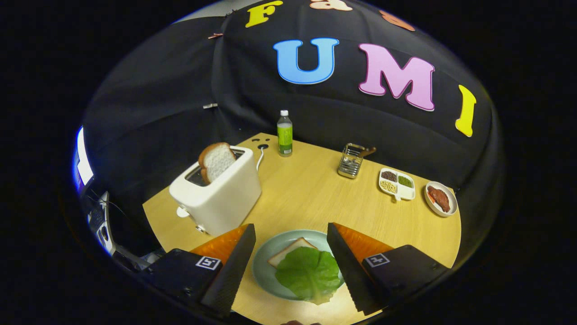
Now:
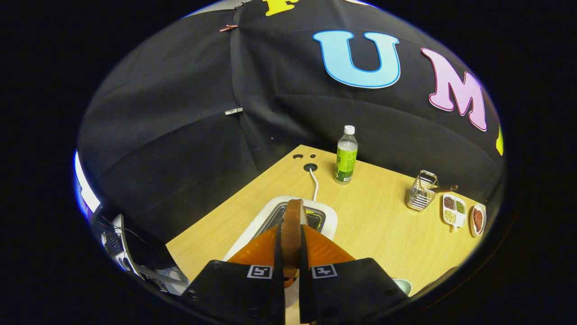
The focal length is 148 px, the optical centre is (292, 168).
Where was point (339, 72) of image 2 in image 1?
[287, 74]
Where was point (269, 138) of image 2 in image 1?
[237, 128]
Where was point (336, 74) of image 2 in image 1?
[285, 75]
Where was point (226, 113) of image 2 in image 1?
[204, 107]
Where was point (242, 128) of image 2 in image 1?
[216, 120]
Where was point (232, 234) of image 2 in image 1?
hidden
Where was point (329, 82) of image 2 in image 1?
[280, 81]
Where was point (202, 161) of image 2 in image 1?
[181, 145]
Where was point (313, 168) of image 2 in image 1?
[265, 147]
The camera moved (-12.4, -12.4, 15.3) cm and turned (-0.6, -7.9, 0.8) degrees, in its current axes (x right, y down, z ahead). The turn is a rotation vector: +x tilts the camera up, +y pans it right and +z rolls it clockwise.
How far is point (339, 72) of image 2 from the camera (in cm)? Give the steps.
Match in image 1: (287, 74)
Lens distortion: too large to triangulate
Depth by eye ≈ 43.3 cm
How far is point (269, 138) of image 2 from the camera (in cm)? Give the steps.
Match in image 1: (237, 128)
Lens distortion: too large to triangulate
Depth by eye ≈ 86.9 cm
